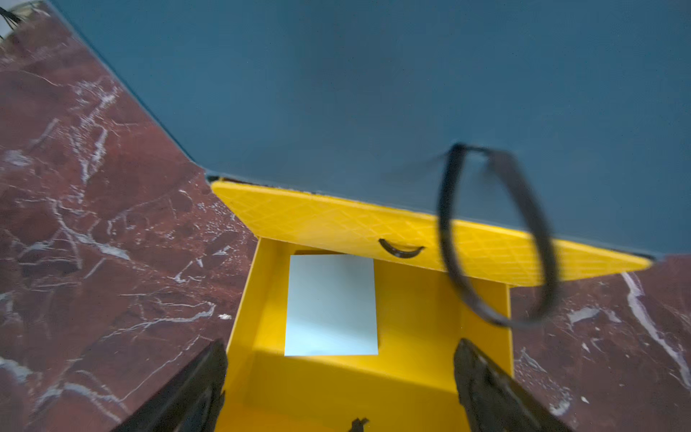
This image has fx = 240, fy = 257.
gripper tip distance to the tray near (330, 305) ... 118 millimeters
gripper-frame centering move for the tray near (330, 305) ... left by 9 millimeters / down by 73 millimeters
